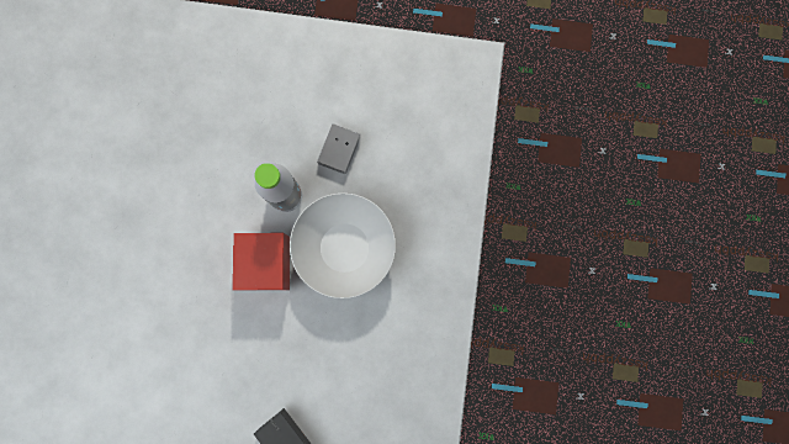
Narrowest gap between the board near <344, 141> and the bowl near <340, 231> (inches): 2.0 inches
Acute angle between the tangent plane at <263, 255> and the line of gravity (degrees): 90 degrees
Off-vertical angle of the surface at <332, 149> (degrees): 90 degrees
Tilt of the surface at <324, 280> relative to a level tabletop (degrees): 53 degrees
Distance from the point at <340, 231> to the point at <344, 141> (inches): 5.2 inches
